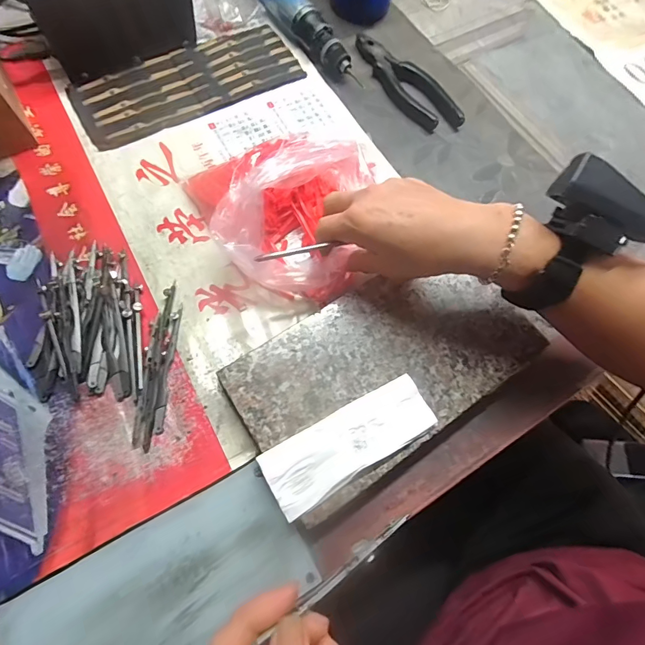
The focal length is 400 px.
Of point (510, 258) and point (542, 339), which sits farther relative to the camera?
point (542, 339)

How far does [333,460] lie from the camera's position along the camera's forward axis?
28.9 centimetres

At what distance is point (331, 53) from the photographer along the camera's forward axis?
456 mm

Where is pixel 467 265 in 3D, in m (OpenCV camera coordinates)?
(0.099, -0.038, 0.271)

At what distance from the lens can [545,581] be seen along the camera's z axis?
33.3 centimetres

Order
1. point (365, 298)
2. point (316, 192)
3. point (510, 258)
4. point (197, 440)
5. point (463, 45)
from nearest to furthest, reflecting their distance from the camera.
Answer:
point (510, 258), point (197, 440), point (365, 298), point (316, 192), point (463, 45)

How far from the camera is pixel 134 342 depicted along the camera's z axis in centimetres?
33.0

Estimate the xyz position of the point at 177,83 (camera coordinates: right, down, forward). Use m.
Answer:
(-0.163, -0.268, 0.447)

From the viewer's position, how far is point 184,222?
385mm

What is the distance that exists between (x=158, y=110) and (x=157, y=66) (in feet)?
0.222

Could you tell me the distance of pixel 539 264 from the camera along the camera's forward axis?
260 mm

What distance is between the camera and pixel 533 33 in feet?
1.704

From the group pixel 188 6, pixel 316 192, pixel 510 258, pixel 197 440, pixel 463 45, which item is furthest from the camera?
pixel 463 45

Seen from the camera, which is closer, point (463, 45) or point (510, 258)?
point (510, 258)

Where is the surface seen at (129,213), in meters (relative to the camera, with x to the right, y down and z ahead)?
(-0.187, -0.106, 0.386)

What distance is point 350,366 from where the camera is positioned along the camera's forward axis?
317 millimetres

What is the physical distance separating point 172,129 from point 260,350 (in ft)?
0.904

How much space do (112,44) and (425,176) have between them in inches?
14.36

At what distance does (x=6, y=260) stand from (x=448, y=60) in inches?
21.00

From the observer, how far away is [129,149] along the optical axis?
16.23 inches

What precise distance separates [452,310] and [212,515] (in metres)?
0.246

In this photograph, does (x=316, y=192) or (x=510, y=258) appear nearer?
(x=510, y=258)

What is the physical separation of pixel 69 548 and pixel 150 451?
79mm
